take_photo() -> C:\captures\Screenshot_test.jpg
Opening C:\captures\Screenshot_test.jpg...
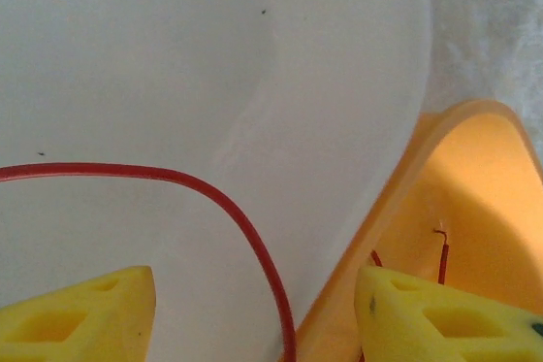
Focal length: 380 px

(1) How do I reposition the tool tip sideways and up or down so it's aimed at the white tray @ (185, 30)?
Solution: I'd say 1.0 inches left and 1.9 inches up.
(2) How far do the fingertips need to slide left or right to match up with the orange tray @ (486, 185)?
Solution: Roughly 4.8 inches right for the orange tray @ (486, 185).
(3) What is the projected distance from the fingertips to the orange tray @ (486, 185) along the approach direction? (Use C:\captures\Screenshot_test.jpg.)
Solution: I'd say 3.8 inches.
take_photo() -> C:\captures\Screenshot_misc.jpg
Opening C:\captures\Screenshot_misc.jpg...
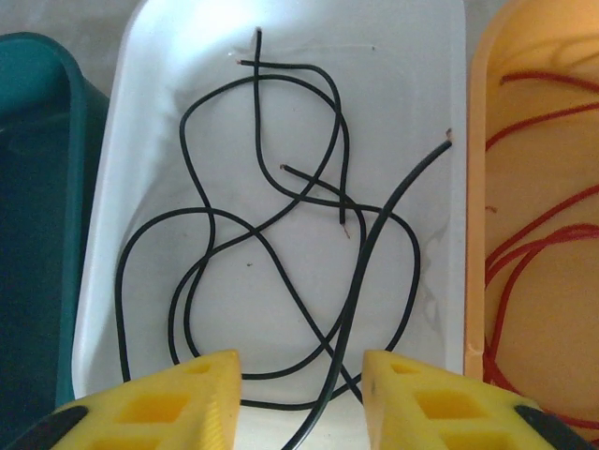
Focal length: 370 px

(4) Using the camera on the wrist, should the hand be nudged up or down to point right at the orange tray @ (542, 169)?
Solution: It has to go up to point at the orange tray @ (542, 169).
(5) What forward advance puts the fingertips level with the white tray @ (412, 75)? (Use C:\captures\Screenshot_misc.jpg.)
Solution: That'd be 6.1 inches.
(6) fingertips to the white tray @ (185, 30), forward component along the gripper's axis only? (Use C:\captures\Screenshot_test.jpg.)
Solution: 2.8 inches or so.
